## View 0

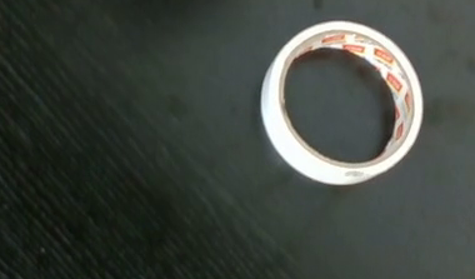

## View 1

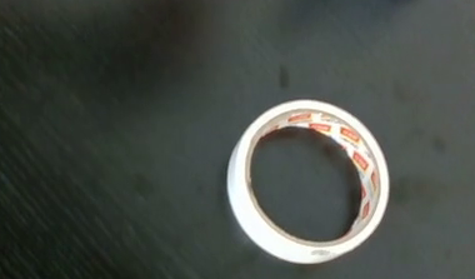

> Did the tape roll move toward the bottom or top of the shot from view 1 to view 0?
top
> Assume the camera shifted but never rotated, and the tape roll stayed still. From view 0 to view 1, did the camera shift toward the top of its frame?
yes
